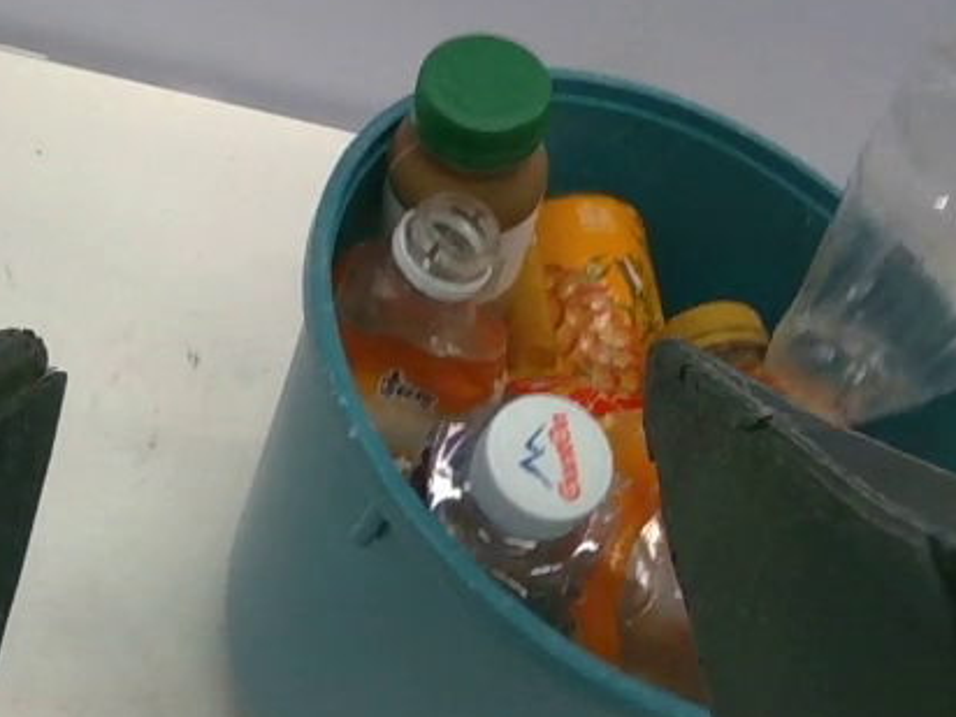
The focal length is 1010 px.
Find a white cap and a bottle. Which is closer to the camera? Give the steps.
White cap: pixel (544, 460), depth ≈ 23.0 cm
Bottle: pixel (467, 135), depth ≈ 28.0 cm
Comparison: 23.0 < 28.0
Closer to the camera: white cap
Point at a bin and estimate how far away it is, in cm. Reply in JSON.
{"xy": [407, 681], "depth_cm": 27.5}
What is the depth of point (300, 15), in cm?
68.4
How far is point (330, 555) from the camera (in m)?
0.28
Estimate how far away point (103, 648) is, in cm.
45.7
